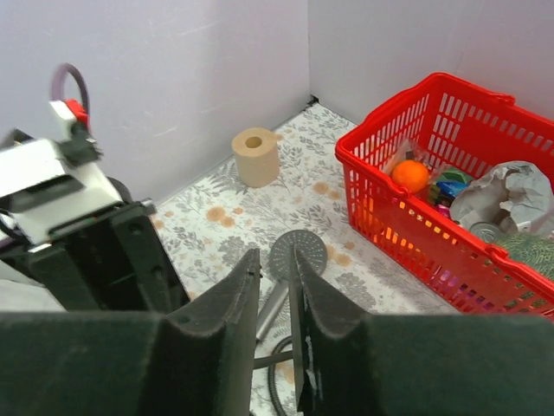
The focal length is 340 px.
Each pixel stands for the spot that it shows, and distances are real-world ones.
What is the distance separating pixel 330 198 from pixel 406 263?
0.238 metres

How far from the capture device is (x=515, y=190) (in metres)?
0.593

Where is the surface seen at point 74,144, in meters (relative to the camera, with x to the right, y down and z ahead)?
(-0.116, -0.039, 0.193)

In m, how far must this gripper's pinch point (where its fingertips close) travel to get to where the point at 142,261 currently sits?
0.116

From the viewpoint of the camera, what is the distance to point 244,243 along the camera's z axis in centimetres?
76.7

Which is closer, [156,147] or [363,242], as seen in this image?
[363,242]

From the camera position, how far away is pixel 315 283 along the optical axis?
10.1 cm

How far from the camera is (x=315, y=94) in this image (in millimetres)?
1058

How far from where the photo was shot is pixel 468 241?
46.2 cm

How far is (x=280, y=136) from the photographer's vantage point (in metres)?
0.973

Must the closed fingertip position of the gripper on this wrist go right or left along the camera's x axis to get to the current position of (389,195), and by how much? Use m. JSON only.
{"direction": "right", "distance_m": 0.184}

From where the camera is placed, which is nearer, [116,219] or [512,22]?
[116,219]

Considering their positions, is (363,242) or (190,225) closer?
(363,242)

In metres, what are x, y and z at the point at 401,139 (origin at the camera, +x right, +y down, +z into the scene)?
(0.266, -0.154, 0.727)

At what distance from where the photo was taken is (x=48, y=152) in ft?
0.595

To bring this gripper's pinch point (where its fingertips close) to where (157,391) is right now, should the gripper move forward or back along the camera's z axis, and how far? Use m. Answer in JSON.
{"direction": "back", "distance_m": 0.115}

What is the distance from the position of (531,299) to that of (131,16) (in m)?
0.784

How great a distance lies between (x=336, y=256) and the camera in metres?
0.727

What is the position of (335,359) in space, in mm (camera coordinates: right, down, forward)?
(8, 20, 47)

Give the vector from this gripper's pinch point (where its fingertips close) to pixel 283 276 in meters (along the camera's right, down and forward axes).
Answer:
(0.014, 0.111, 0.534)

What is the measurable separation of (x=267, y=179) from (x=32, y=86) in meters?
0.499

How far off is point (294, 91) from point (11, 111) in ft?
2.309

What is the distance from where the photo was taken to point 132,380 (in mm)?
31

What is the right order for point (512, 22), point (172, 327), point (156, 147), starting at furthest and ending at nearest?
point (156, 147), point (512, 22), point (172, 327)

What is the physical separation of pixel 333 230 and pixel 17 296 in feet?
1.995

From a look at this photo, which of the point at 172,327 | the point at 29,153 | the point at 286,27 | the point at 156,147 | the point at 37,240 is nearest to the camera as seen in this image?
the point at 172,327
